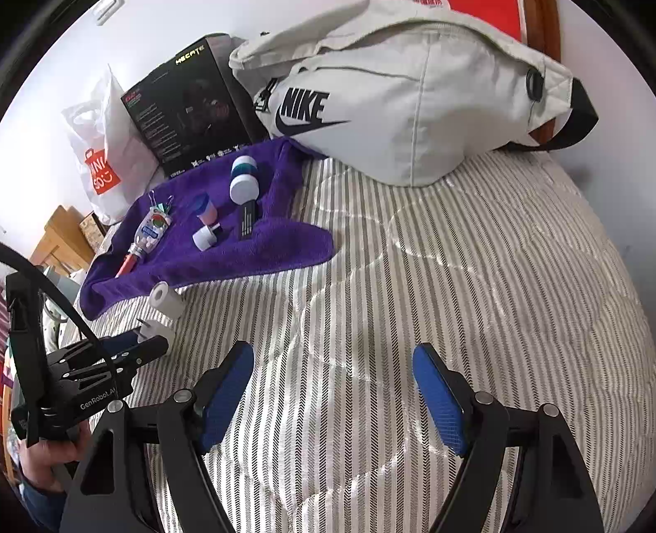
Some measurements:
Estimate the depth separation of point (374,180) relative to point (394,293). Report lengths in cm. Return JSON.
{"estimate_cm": 8.8}

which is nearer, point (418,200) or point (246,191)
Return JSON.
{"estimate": "point (418,200)"}

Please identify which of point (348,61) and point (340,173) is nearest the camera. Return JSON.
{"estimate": "point (348,61)"}

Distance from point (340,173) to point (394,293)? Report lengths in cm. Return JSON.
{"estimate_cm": 17.5}

